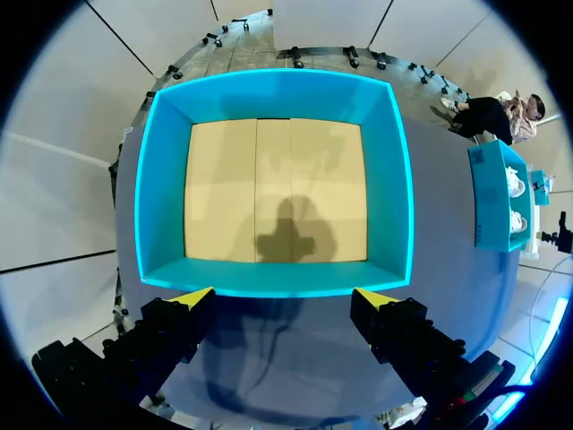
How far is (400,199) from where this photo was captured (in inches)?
8.79

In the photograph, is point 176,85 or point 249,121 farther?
point 249,121

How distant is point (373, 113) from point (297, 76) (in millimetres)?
149

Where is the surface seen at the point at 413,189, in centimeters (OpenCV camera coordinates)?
(28.4, -6.6, 34.6)

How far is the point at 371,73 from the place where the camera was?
115.7cm

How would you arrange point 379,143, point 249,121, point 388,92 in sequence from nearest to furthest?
point 388,92
point 379,143
point 249,121

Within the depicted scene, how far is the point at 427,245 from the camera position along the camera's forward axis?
1.135 feet

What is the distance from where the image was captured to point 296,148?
13.31 inches

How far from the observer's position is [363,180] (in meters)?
0.34

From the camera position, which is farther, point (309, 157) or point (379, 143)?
point (309, 157)

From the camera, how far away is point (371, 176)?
1.035ft

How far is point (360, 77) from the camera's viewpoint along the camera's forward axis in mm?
201

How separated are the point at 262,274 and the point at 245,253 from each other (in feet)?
0.27

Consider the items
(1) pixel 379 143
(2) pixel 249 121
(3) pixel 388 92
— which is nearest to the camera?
(3) pixel 388 92

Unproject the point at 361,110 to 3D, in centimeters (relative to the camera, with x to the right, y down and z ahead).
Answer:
(14.0, -19.9, 28.5)

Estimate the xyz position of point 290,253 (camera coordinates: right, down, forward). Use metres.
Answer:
(0.010, 0.062, 0.338)

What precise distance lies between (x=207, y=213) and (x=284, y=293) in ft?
0.72

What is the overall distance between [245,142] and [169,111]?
16.1 cm

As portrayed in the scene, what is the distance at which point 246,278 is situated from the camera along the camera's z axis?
24.9cm

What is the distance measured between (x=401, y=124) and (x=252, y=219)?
0.29 metres

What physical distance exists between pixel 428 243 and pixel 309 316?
317 mm

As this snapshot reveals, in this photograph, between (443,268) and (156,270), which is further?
(443,268)

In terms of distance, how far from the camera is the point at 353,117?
31.3 cm
